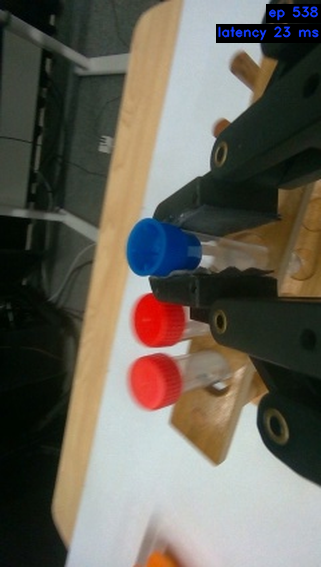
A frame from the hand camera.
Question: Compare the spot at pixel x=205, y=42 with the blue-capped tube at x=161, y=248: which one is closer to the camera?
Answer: blue-capped tube at x=161, y=248

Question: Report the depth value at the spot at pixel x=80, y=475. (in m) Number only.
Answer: 0.456

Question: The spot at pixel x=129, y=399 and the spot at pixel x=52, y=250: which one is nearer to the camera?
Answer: spot at pixel x=129, y=399

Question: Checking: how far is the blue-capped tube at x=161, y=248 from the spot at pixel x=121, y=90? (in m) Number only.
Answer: 1.472

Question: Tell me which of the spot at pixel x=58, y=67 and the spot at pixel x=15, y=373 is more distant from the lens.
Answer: spot at pixel x=58, y=67

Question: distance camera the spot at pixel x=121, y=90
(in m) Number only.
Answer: 1.267

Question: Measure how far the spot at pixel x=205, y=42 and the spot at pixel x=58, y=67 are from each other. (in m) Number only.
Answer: 1.827

